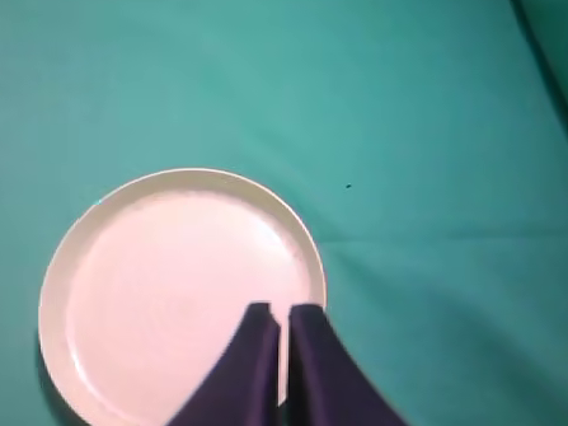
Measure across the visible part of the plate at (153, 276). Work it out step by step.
Physical span ≈ 19.1 cm
Edge pixels: (41, 343), (318, 255)
Span in the image = √((318 - 41)² + (343 - 255)²) = 291 px
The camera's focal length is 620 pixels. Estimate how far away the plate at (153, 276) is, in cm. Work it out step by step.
Depth = focal length · physical span / span in the image = 620 · 19.1 / 291 = 40.7 cm
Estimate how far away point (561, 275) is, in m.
0.44
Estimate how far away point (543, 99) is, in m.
0.49
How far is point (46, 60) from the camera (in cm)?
51.9
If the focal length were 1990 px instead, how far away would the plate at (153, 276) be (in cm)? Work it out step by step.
Depth = focal length · physical span / span in the image = 1990 · 19.1 / 291 = 130.6 cm
